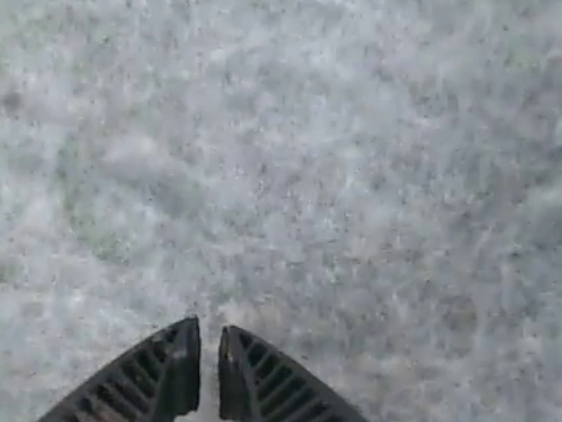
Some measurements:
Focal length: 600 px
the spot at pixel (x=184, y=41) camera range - 0.147 metres
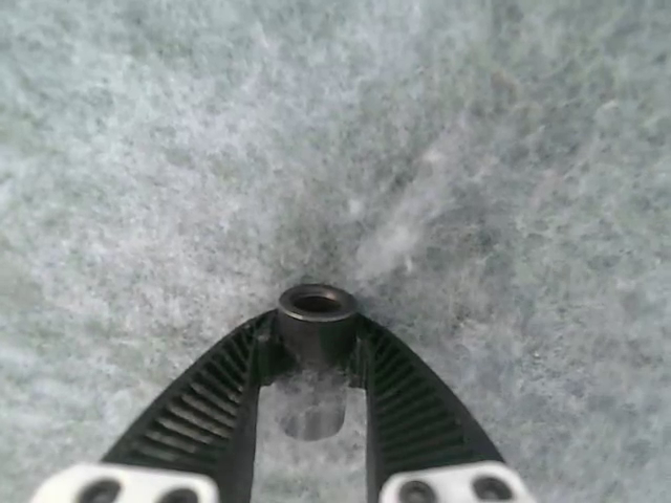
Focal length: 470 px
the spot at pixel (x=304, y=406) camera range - 0.113 metres
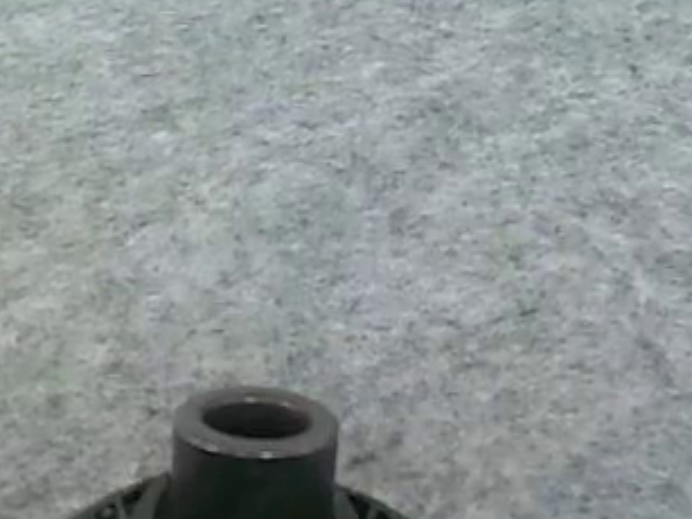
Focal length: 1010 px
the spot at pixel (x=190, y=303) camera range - 0.196 metres
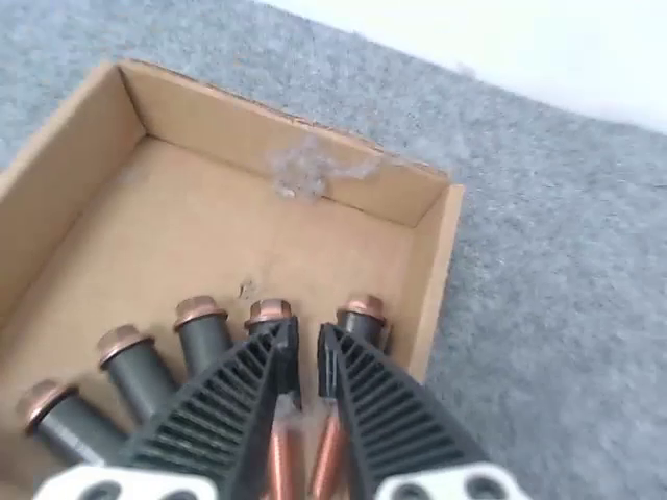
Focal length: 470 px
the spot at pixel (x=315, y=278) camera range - 0.203 metres
